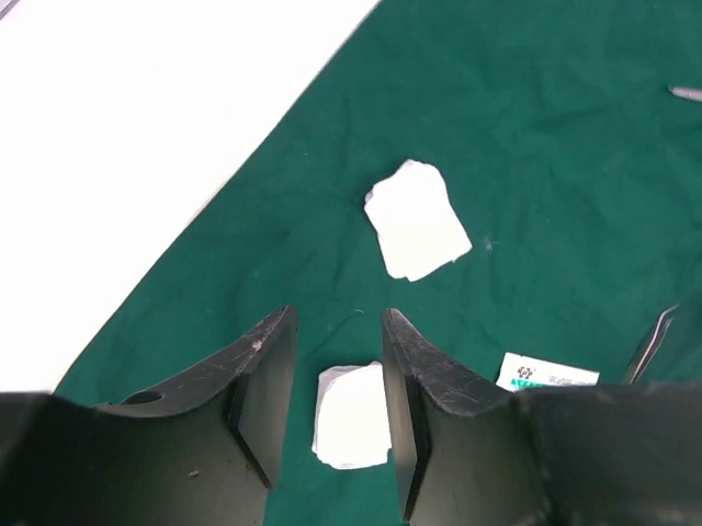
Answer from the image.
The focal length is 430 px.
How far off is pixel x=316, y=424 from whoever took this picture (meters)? Roughly 0.293 meters.
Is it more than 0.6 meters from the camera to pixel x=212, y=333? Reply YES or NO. NO.
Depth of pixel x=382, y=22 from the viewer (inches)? Roughly 9.7 inches.
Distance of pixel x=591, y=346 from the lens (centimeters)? Roughly 35.2 centimeters.
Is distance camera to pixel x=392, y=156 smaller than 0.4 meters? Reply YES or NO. YES.
